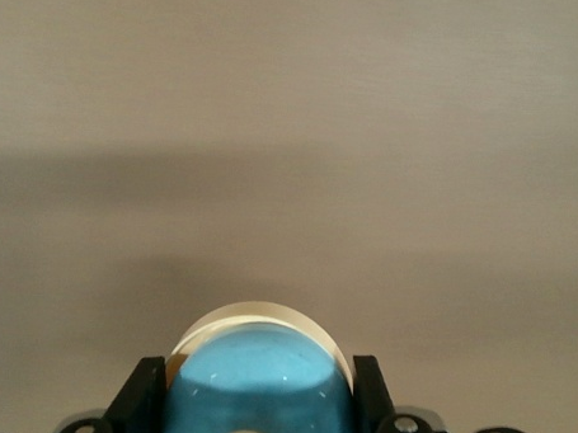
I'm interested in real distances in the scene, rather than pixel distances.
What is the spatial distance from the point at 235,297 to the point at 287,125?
10.0 centimetres

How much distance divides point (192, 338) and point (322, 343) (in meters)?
0.040

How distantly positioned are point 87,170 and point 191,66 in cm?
8.0

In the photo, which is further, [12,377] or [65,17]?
[12,377]

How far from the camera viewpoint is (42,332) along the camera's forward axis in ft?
0.931

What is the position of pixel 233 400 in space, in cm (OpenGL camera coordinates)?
(-1.5, -4.8, -13.0)

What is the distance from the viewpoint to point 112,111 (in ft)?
0.853

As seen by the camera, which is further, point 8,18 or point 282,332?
point 8,18

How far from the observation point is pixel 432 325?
0.280 metres

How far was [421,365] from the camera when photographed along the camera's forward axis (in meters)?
0.284

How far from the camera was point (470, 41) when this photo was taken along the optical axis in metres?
0.251

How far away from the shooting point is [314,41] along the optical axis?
0.827 ft

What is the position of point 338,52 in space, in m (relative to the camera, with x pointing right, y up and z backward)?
(0.026, 0.085, -0.253)

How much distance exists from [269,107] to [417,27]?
0.087 metres

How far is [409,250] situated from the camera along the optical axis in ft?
0.892

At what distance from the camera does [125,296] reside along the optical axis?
0.279 metres

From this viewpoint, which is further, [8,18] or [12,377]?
[12,377]
